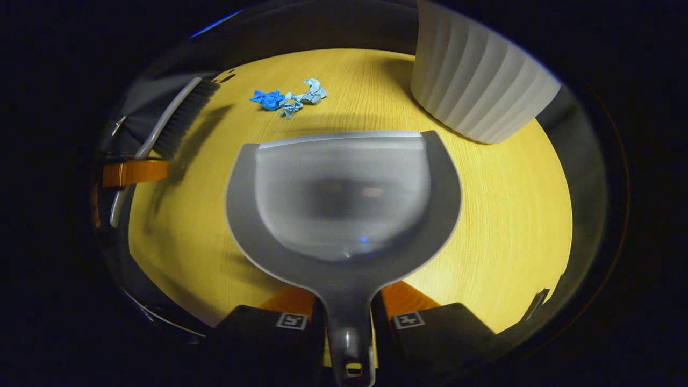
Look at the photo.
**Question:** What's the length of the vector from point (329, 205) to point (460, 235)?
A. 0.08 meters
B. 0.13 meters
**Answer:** B

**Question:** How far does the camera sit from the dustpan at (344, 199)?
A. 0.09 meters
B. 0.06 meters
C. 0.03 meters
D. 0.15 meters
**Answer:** D

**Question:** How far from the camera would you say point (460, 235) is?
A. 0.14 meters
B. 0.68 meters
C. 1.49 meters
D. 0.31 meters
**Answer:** A

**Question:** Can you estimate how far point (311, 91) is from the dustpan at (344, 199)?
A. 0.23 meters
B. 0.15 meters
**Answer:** B

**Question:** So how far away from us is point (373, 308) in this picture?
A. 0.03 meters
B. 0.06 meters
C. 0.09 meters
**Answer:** C

